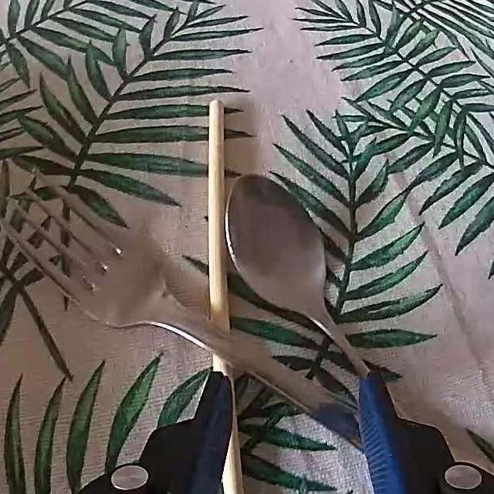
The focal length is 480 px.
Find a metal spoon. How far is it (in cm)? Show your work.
Position in the image: (273, 236)
Edges: (256, 292), (326, 268)
Size in pixels = sqrt((326 - 256)^2 + (292 - 268)^2) = 74 px
Real size: about 2.4 cm
Distance = focal length * real size / size in pixels = 480 * 2.4 / 74 = 15.6 cm
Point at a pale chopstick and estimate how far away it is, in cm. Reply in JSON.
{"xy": [234, 492], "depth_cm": 12.3}
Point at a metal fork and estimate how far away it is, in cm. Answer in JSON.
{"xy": [111, 275], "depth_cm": 14.4}
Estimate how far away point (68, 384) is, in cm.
12.8
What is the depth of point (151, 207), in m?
0.15
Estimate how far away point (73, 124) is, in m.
0.17
